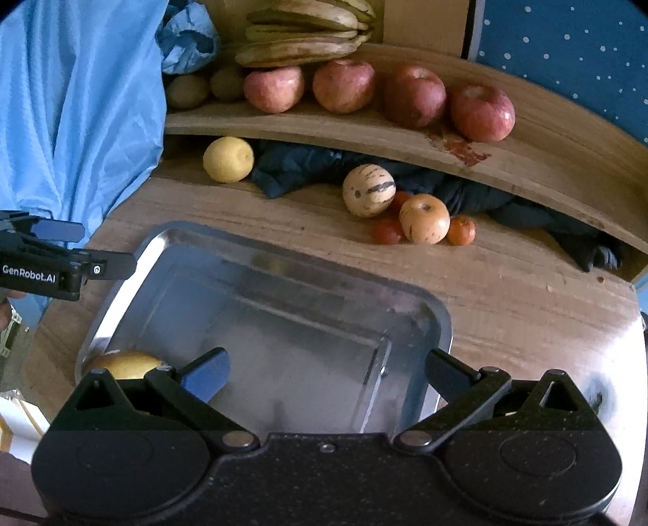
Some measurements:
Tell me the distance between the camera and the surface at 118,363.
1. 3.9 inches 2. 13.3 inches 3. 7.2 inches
3

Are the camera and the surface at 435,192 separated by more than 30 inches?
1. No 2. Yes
1

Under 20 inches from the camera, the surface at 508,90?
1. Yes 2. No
1

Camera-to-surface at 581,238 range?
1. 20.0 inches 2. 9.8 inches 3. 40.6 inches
2

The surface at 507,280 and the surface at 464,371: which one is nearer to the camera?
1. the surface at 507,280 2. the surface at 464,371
2

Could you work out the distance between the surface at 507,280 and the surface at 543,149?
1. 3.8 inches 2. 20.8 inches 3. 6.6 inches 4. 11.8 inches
3

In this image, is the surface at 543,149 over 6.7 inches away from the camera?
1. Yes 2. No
1

